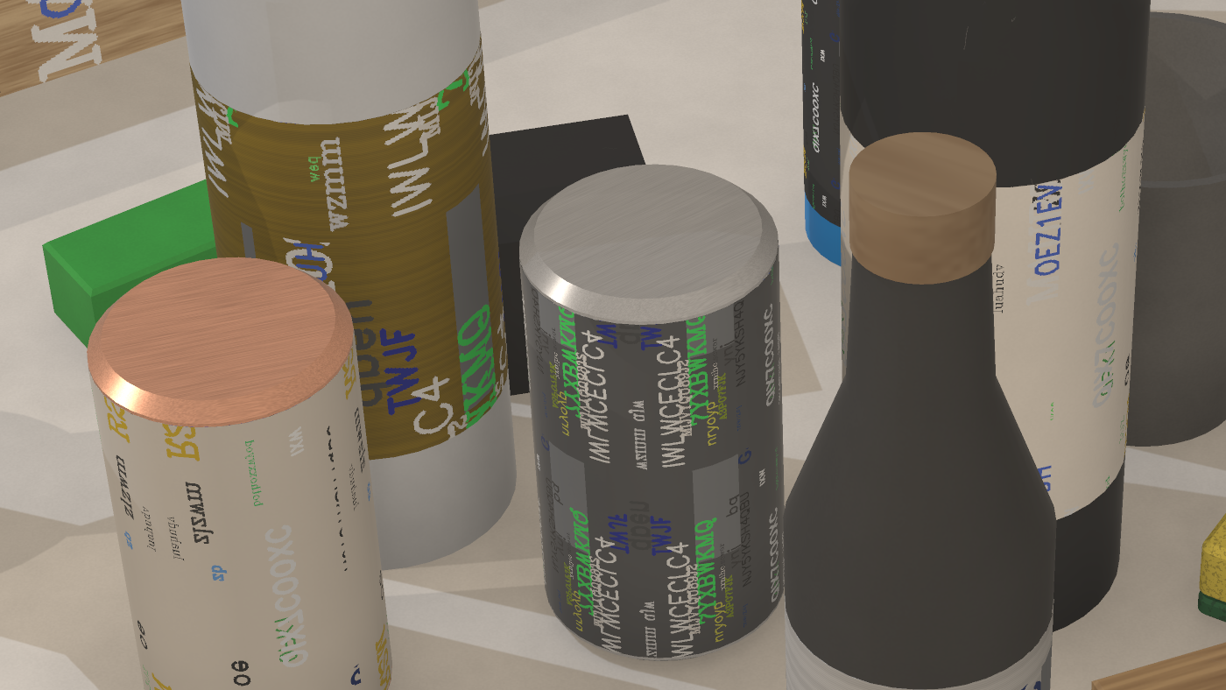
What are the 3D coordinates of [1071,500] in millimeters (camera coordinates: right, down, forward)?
(120, 41, 921)

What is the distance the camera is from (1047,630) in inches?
30.75

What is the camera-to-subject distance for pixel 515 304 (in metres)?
1.02

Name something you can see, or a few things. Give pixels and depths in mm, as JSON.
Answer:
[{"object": "bottle", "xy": [919, 455], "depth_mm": 741}]

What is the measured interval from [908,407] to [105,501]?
1.127 ft

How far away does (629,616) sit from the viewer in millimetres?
932

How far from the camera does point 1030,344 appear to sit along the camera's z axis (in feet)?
2.90

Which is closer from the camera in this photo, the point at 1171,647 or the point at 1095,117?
the point at 1095,117

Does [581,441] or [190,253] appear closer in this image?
[581,441]

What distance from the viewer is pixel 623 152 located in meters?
1.04

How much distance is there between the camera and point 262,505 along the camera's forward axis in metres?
0.86

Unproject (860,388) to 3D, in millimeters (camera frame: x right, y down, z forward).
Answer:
(52, 9, 743)

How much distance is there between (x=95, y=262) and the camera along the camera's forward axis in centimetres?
105.3

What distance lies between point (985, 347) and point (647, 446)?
17.4 centimetres

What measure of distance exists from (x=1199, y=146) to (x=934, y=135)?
304mm

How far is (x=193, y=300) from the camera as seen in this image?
0.88m

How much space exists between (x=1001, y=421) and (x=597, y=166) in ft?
1.00
